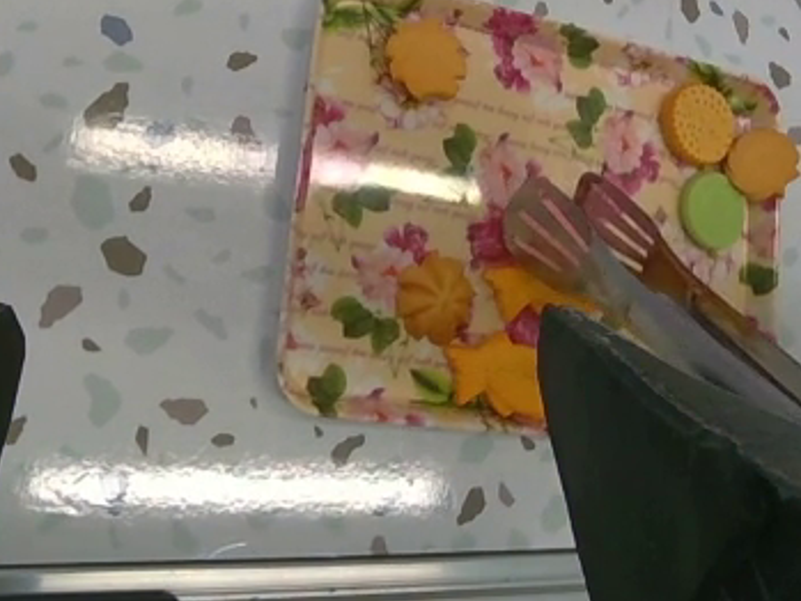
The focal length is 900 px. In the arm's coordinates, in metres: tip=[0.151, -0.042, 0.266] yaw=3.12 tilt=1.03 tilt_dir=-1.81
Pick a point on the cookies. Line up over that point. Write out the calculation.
Cookies: pixel (425, 58)
Spot straight below the gripper: (95, 309)
Gap right in the picture ≈ 0.152 m
Gap up in the picture ≈ 0.122 m
Picture right, in the arm's axes = (cos(yaw), sin(yaw)) = (cos(3.12), sin(3.12)) = (-1.000, 0.022)
Picture up, in the arm's axes = (-sin(yaw), cos(yaw)) = (-0.022, -1.000)
Move = gap right · picture right + gap up · picture up = 0.152 · (-1.000, 0.022) + 0.122 · (-0.022, -1.000) = (-0.155, -0.119) m
New position = tip + move = (0.151, -0.042) + (-0.155, -0.119) = (-0.004, -0.161) m
Distance to move = √((-0.155)² + (-0.119)²) = 0.195 m
Lined up before the move (within 0.02 m)? 0.195 ≥ 0.02, so no
